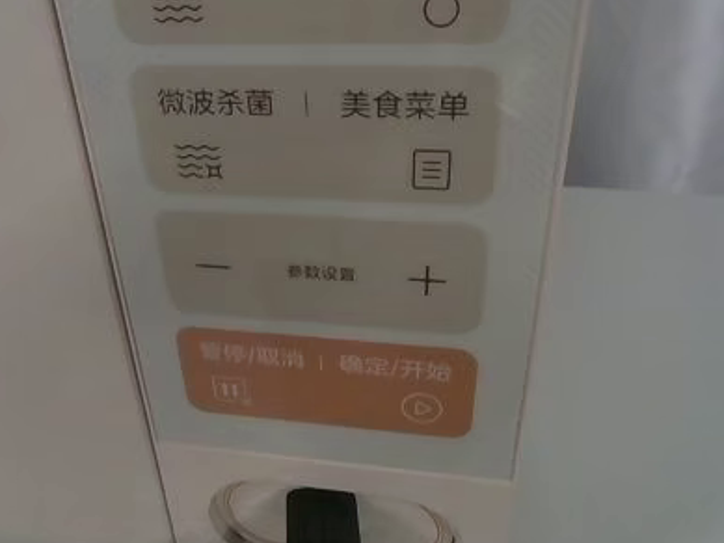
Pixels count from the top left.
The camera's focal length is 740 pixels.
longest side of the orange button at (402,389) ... 2 inches.
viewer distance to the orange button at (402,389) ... 6 inches.
